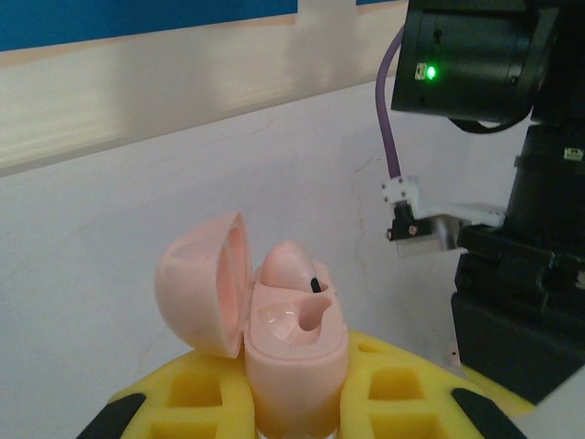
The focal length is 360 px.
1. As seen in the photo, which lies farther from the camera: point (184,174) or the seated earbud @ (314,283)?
point (184,174)
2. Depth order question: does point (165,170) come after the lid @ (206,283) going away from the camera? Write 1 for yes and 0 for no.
1
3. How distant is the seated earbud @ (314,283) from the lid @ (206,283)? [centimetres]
3.2
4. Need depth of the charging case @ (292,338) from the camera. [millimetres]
72
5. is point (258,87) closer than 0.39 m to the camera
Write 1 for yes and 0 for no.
0
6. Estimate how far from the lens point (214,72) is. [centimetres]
54.4
